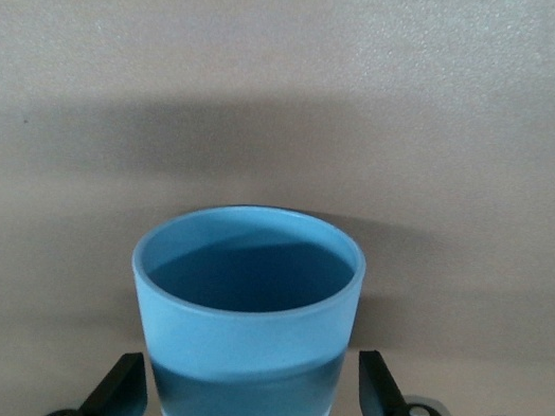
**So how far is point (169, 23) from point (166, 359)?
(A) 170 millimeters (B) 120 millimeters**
B

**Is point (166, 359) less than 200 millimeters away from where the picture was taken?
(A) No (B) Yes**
B

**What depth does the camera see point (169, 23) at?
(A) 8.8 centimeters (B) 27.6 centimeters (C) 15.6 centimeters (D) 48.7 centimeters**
C

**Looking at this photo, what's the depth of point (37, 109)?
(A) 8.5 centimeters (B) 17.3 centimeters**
B

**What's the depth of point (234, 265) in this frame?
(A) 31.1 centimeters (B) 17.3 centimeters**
B

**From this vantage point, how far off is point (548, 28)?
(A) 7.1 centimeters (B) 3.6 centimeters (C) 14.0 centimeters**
C

